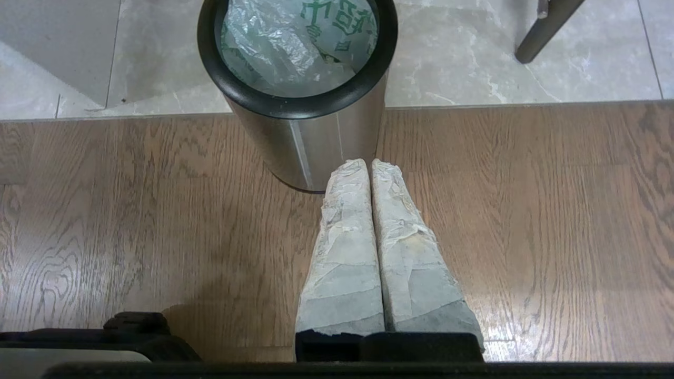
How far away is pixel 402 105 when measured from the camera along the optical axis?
0.676 meters

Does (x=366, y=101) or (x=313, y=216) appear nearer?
(x=366, y=101)

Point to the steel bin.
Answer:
[315, 148]

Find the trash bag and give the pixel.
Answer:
(295,41)

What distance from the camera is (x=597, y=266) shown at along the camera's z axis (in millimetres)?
622

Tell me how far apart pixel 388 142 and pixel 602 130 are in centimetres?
42.8

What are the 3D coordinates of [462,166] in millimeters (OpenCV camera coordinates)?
(240, -48, 653)

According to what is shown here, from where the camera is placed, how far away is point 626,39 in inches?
28.08

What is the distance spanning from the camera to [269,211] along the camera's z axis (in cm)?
63.9

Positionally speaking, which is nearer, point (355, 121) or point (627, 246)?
point (355, 121)

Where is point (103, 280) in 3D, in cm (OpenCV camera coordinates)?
(-43.1, 16.5, 62.0)

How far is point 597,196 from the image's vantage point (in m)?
0.645

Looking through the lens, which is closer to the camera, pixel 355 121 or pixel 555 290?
pixel 355 121

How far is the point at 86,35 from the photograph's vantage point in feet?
2.085

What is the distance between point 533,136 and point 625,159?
185 millimetres

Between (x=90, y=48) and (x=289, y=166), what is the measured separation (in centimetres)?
49.3

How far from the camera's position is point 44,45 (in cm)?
54.8

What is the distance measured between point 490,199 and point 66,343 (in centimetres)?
66.5

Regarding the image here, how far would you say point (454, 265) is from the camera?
61.9 centimetres
